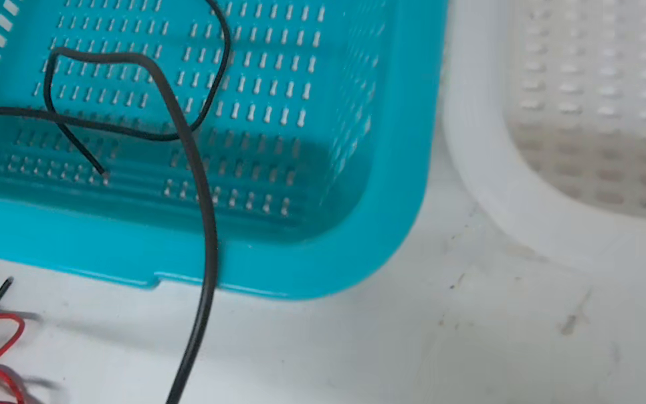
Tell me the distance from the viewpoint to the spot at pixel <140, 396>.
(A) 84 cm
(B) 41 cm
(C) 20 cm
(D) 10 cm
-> (C) 20 cm
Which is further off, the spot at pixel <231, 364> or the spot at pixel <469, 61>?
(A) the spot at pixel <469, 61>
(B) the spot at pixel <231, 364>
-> (B) the spot at pixel <231, 364>
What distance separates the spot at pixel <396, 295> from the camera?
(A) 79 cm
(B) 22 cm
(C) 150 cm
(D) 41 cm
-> (B) 22 cm
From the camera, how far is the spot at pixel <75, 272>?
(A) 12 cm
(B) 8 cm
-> (A) 12 cm
